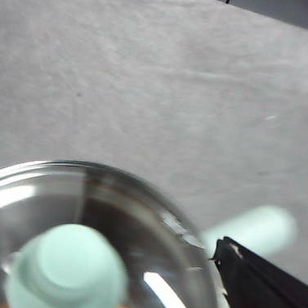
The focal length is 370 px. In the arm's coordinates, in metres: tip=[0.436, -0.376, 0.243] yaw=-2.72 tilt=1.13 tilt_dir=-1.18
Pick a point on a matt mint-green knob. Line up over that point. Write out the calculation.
Matt mint-green knob: pixel (68, 283)
Going straight down, the gripper lands at: (102, 290)
Error right in the image ≈ -0.013 m
Error up in the image ≈ -0.002 m
Image right, in the arm's axes = (cos(yaw), sin(yaw)) = (cos(-2.72), sin(-2.72)) = (-0.912, -0.409)
Image up, in the arm's axes = (-sin(yaw), cos(yaw)) = (0.409, -0.912)
Move = error right × image right + error up × image up = -0.013 × (-0.912, -0.409) + (-0.002) × (0.409, -0.912) = (0.011, 0.007) m
Goal = tip + move = (0.436, -0.376) + (0.011, 0.007) = (0.447, -0.369) m
Length of the move = √(0.011² + 0.007²) = 0.013 m
Lined up before the move (within 0.02 m)? 0.013 < 0.02, so yes
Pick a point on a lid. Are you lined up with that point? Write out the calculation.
Lid: pixel (51, 251)
Going straight down, the gripper lands at: (102, 290)
Error right in the image ≈ -0.020 m
Error up in the image ≈ 0.008 m
Image right, in the arm's axes = (cos(yaw), sin(yaw)) = (cos(-2.72), sin(-2.72)) = (-0.912, -0.409)
Image up, in the arm's axes = (-sin(yaw), cos(yaw)) = (0.409, -0.912)
Move = error right × image right + error up × image up = -0.020 × (-0.912, -0.409) + 0.008 × (0.409, -0.912) = (0.022, 0.001) m
Goal = tip + move = (0.436, -0.376) + (0.022, 0.001) = (0.458, -0.375) m
Length of the move = √(0.022² + 0.001²) = 0.022 m
Lined up (within 0.02 m)? 0.022 ≥ 0.02, so no
